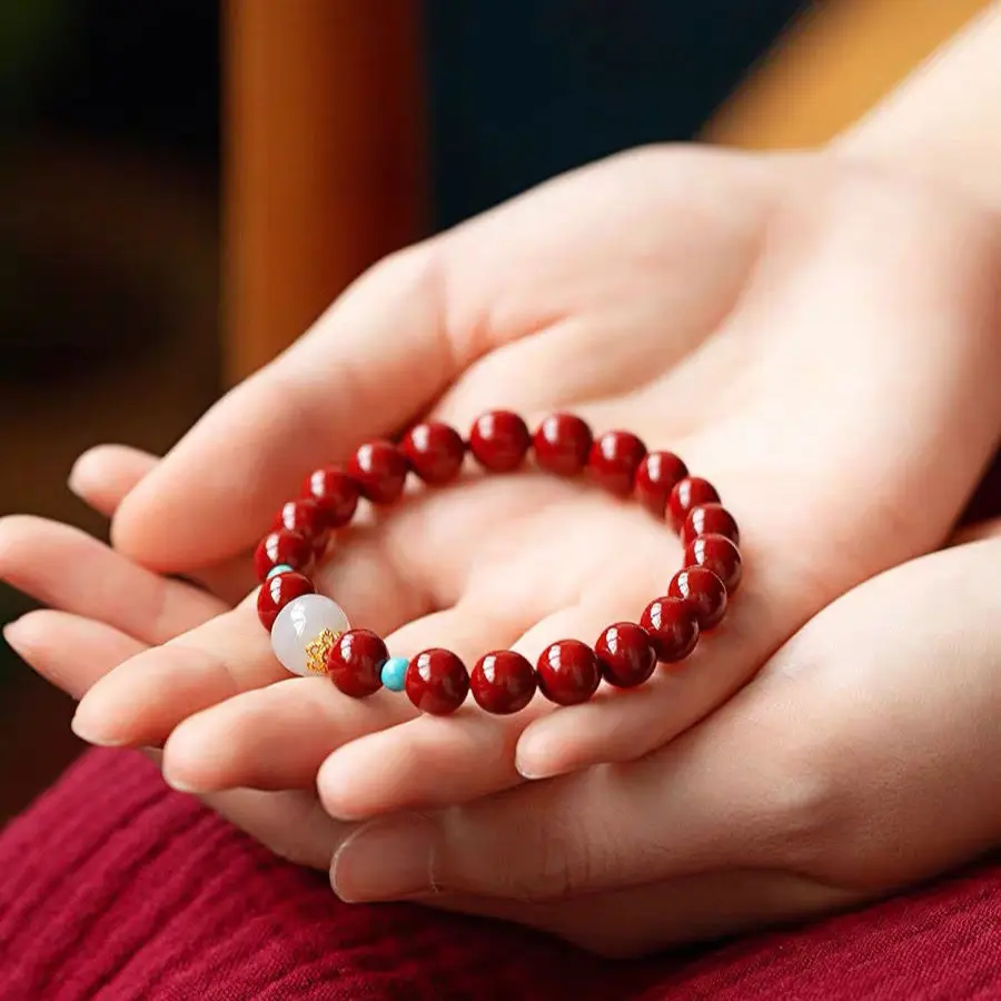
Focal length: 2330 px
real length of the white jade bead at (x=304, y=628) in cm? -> roughly 1.1 centimetres
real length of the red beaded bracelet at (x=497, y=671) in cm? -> roughly 6.7 centimetres
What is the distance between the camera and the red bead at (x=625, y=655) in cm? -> roughly 31.2 centimetres
